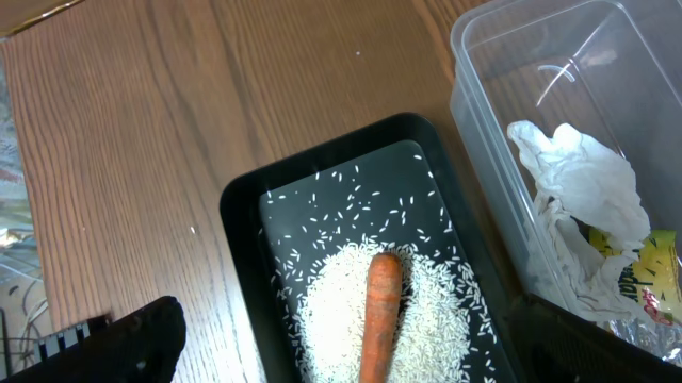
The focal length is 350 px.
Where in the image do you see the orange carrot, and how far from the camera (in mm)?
(380, 309), 266 mm

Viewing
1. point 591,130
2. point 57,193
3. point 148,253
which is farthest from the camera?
point 57,193

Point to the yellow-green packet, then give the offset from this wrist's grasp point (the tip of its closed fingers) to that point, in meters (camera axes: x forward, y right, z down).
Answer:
[650,278], offset (0.158, 0.228, 0.030)

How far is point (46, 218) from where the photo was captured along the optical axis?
361 millimetres

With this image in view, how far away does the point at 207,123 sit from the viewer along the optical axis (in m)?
0.346

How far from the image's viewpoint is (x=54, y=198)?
14.28 inches

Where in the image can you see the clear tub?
(481, 96)

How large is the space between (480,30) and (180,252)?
0.314 m

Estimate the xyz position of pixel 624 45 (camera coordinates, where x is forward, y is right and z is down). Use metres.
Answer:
(0.241, 0.198, -0.104)

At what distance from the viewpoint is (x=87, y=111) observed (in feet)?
1.222

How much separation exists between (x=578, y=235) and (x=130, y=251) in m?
0.392

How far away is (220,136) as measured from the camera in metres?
0.342

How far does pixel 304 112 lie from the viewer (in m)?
0.331

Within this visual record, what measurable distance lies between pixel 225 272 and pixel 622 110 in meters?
0.362

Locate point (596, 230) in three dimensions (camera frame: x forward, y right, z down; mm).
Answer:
(257, 189, 29)

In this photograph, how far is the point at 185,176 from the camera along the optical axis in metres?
0.342

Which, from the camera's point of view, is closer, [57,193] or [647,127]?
[647,127]

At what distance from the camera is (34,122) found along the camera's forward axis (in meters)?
0.382

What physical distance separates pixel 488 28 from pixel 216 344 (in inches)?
13.22

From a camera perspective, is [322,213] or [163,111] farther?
[163,111]

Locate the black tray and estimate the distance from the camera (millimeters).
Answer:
(240,213), 305 millimeters
